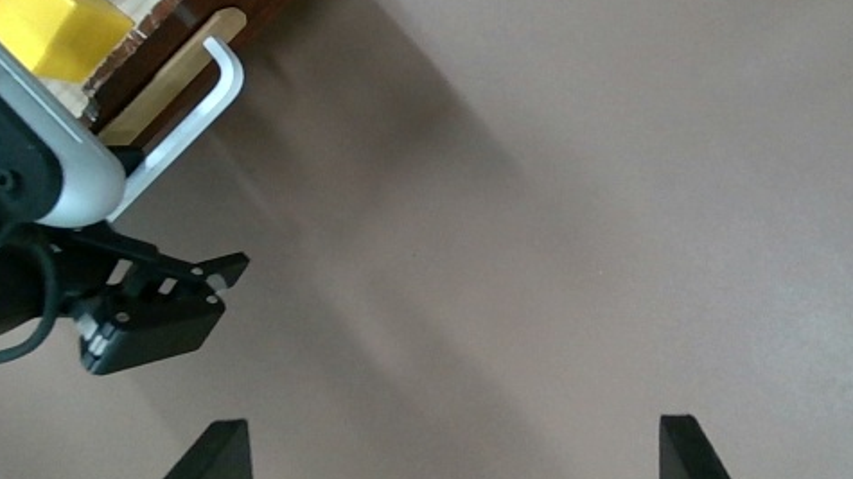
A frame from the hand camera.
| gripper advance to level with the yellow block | 23.7 centimetres |
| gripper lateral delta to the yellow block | 24.2 centimetres to the left |
